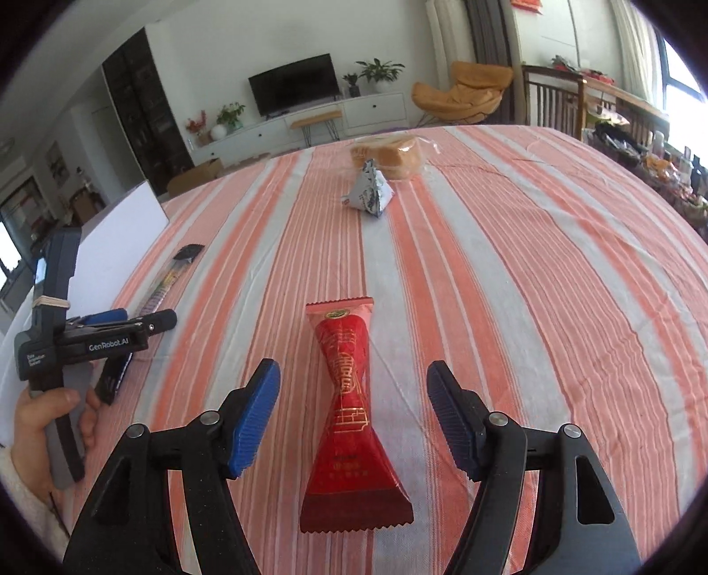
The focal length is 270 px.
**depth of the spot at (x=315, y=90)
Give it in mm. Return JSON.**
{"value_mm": 2194}

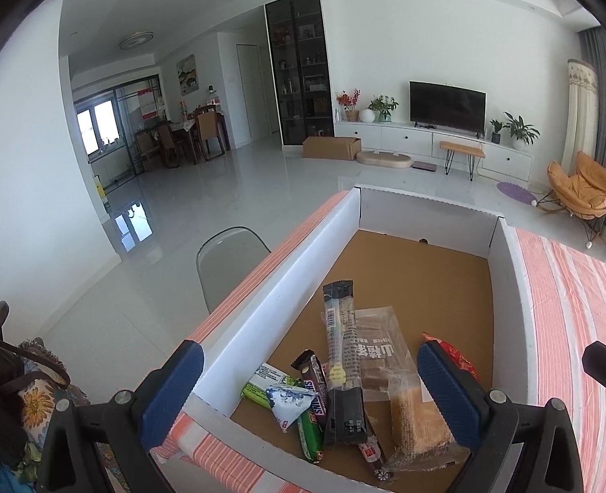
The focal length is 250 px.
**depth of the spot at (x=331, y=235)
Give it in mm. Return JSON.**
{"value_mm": 419}

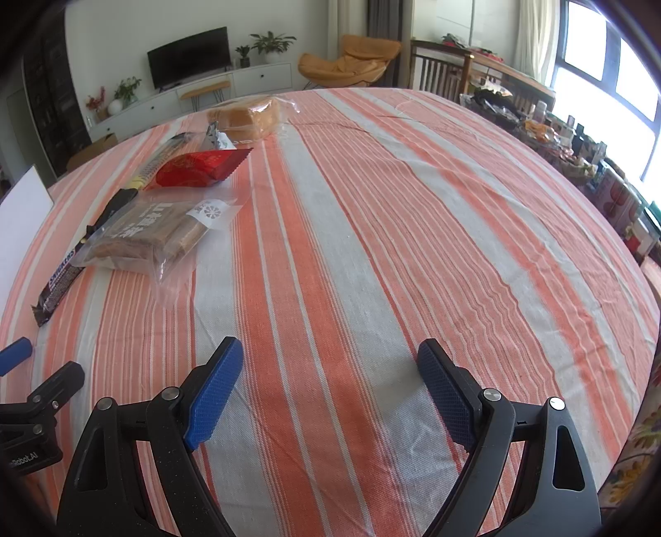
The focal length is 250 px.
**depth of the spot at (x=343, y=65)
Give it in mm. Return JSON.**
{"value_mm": 1592}

